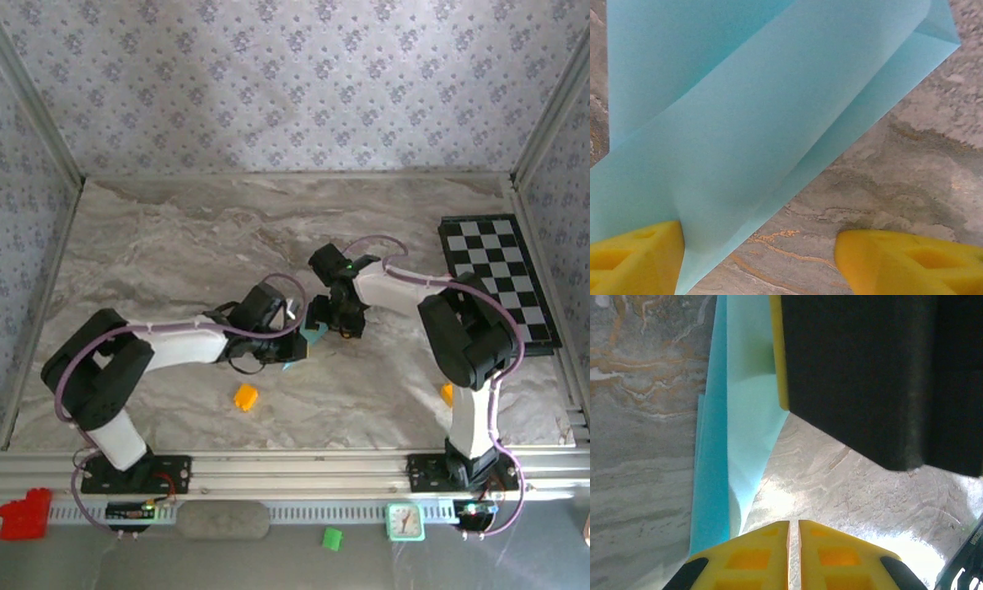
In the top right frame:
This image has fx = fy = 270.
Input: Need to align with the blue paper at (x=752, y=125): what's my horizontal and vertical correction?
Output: Just 0.5 centimeters to the left and 4.1 centimeters up.
